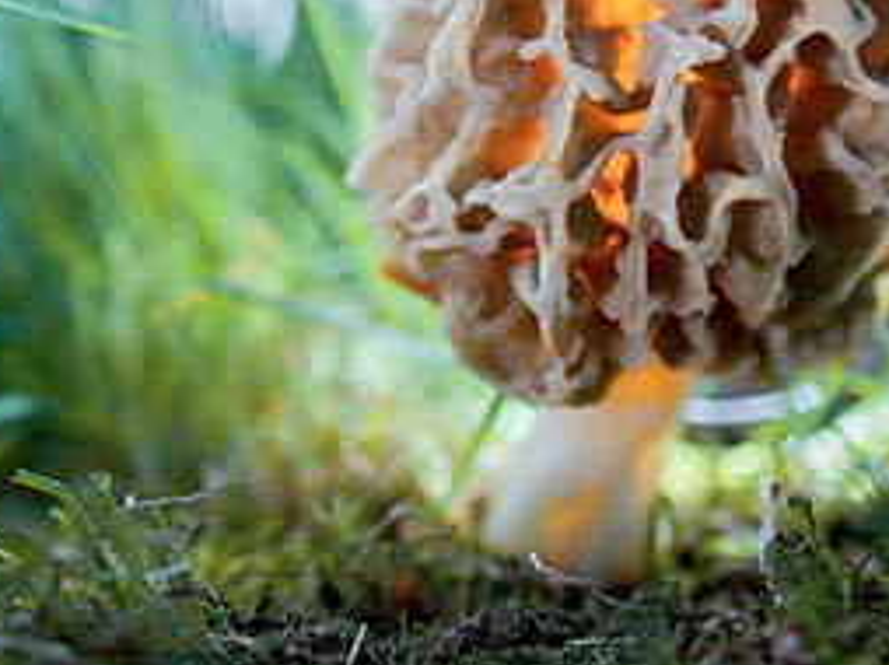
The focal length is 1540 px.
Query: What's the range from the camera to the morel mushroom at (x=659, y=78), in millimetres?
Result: Its depth is about 154mm.
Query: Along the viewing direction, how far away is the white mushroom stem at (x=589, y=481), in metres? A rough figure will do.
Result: Approximately 0.17m.
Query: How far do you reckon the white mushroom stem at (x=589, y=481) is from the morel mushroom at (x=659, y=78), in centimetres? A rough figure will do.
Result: About 5cm, straight-line.
